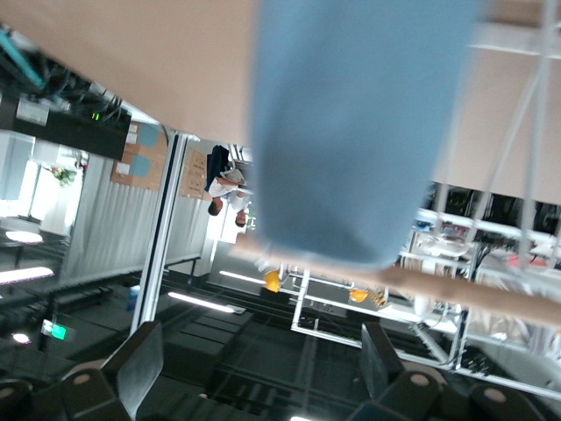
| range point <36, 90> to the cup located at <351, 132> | 23.6 inches |
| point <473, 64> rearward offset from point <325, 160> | 5.6 inches |
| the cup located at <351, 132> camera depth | 5.2 inches |
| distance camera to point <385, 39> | 5.0 inches |
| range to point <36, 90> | 20.9 inches |
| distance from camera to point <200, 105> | 22.9 inches |
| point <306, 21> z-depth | 5.1 inches |
